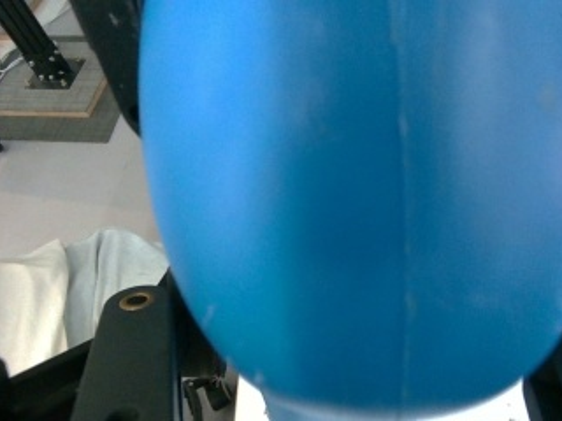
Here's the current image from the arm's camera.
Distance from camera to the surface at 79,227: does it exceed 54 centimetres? Yes.
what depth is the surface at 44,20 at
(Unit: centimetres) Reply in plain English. The distance from the camera to the surface at 44,20 is 175.9 centimetres.
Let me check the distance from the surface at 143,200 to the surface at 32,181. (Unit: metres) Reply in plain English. A straight line from the surface at 143,200 to the surface at 32,181 would be 0.398 metres long.
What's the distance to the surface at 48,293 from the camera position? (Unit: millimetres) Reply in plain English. From where the picture was taken, the surface at 48,293 is about 396 millimetres away.
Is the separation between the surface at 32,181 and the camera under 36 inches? No.
